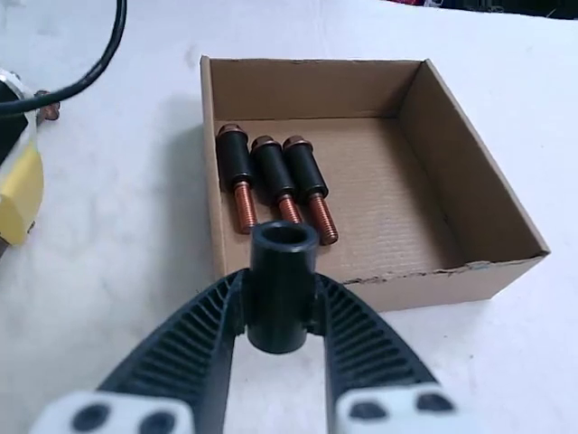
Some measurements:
The cardboard box at 316,88 has a depth from the camera of 28.1 centimeters.
The sleeve at 283,270 has a depth from the camera of 11.6 centimeters.
The spot at 193,251 has a depth from the camera of 22.3 centimeters.
The spot at 506,29 has a depth from the camera of 41.7 centimeters.
